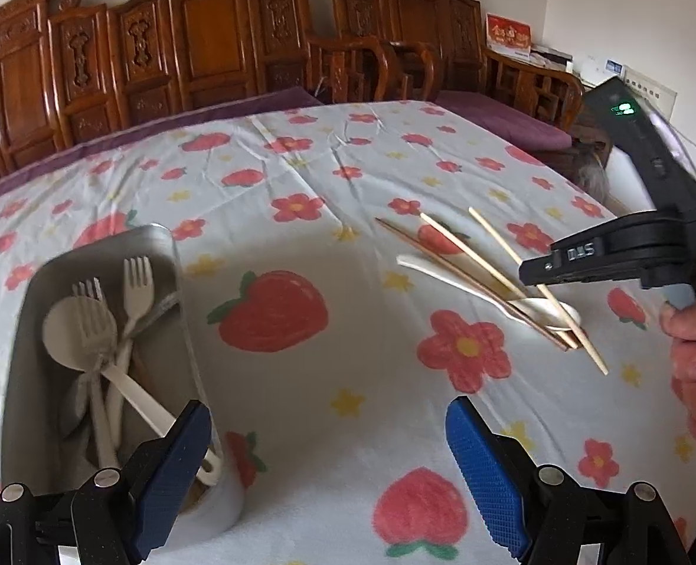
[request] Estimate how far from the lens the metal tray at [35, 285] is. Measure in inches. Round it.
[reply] 8 inches.
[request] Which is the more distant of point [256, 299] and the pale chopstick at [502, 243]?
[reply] The pale chopstick at [502, 243].
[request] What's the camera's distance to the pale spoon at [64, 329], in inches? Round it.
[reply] 8 inches.
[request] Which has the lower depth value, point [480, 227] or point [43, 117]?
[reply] Point [480, 227].
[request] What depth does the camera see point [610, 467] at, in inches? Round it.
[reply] 7 inches.
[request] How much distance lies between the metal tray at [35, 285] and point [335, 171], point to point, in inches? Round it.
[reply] 13 inches.
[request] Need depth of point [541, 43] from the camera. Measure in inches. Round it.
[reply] 58 inches.
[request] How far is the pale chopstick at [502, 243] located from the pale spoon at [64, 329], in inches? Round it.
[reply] 15 inches.
